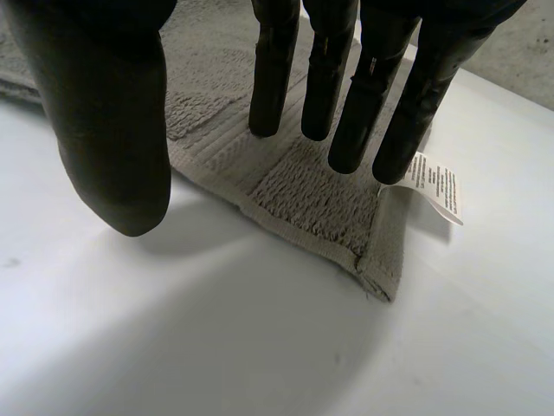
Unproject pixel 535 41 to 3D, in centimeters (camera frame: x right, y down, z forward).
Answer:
(39.0, -24.4, 50.4)

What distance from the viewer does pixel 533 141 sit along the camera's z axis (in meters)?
0.40

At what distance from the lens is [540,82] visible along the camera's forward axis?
1.690 ft

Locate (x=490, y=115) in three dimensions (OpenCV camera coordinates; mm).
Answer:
(271, -112, 424)

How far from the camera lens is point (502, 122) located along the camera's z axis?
1.365 ft

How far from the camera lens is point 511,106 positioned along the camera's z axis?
47.7 centimetres

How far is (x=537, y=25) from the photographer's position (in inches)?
19.56

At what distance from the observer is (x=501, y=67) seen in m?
0.54

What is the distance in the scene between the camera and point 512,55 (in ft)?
1.73

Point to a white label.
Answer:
[437,185]

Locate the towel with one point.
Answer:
(312, 195)

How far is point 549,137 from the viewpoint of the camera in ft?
1.38
